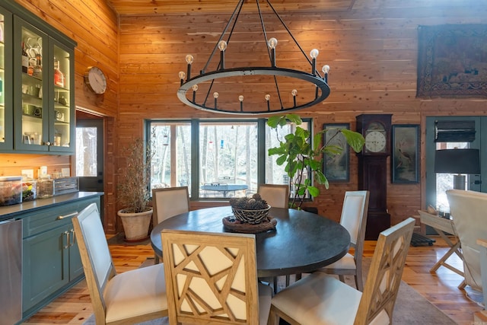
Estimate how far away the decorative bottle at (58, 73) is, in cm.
252.9
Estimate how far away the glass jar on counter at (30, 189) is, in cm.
221.7
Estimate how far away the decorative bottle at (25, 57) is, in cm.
213.7
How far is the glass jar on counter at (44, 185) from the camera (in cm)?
236.9
